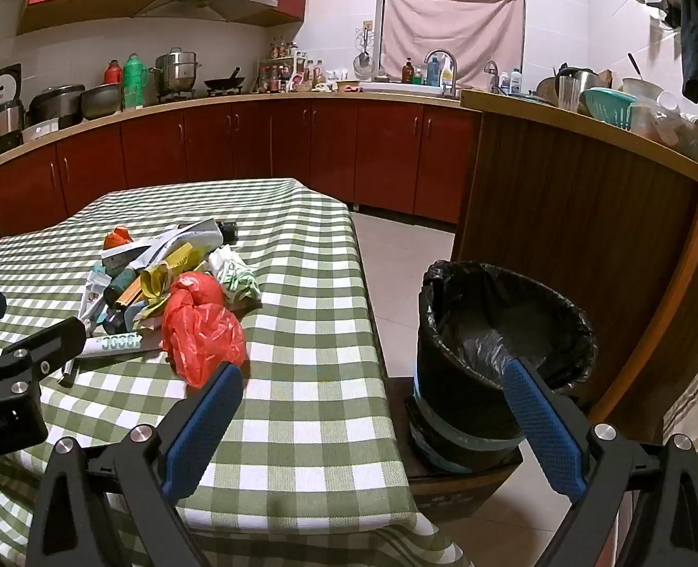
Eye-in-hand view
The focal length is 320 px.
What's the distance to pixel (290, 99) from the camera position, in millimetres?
1824 mm.
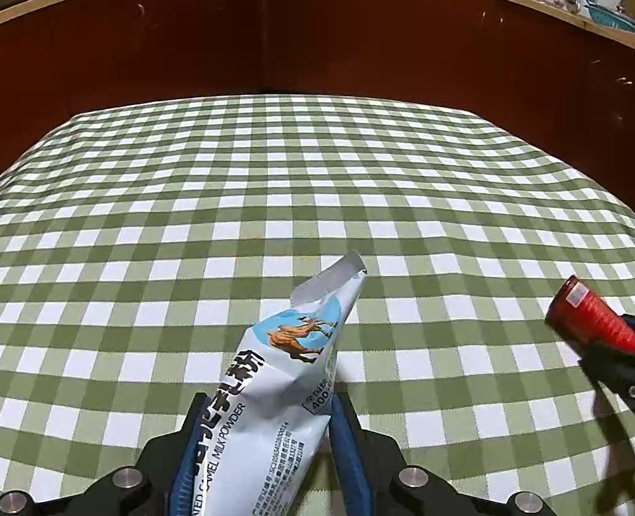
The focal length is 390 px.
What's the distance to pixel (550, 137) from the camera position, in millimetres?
1437 mm.
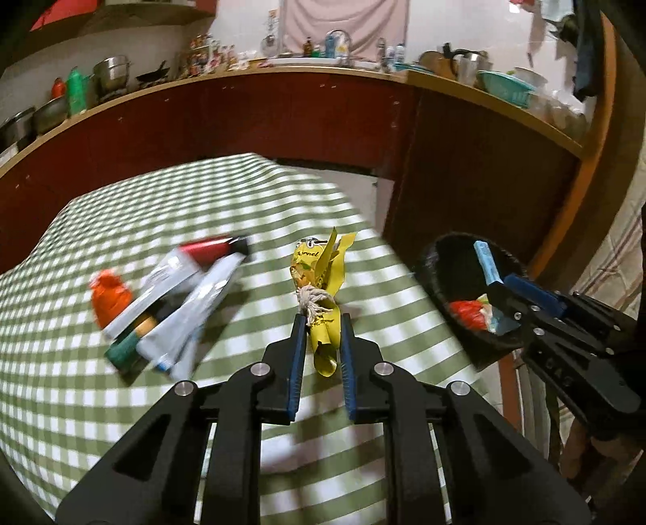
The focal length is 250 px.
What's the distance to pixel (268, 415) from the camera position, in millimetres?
64 mm.
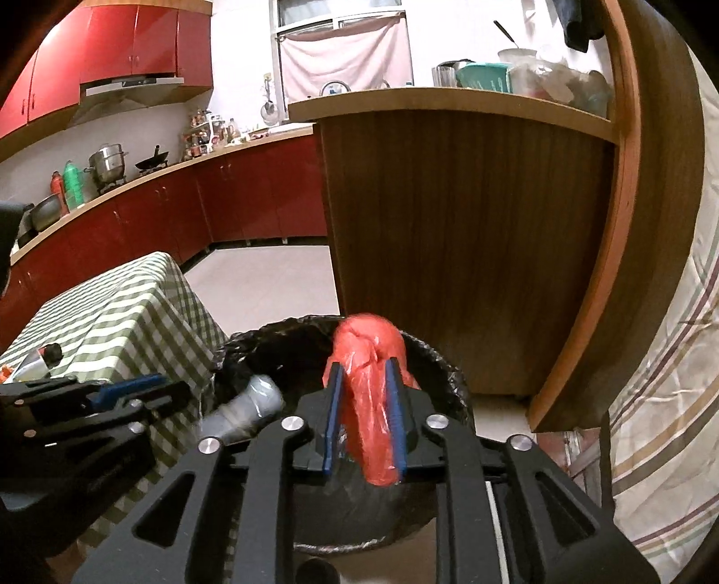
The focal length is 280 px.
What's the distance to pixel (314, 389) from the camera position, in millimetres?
297 mm.
